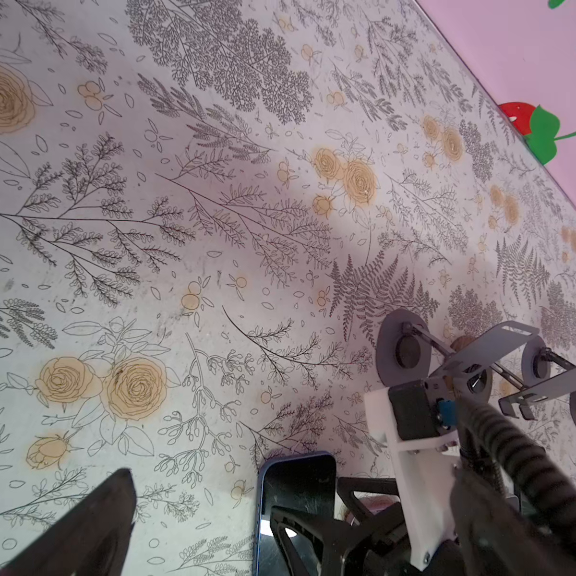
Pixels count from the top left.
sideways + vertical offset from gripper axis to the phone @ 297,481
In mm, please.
right: 4 mm; down: 160 mm

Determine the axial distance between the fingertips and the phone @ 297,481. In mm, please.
around 119 mm

